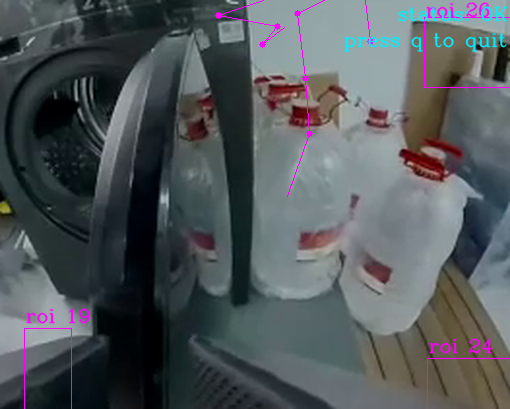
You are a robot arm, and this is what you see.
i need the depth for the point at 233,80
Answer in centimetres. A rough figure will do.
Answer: 49 cm, roughly.
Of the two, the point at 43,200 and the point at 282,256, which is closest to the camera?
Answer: Looks like the point at 43,200.
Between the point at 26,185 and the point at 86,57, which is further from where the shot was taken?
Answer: It would be the point at 26,185.
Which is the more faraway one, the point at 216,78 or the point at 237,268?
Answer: Looks like the point at 237,268.
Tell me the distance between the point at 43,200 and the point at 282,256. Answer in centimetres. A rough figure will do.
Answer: ~64 cm
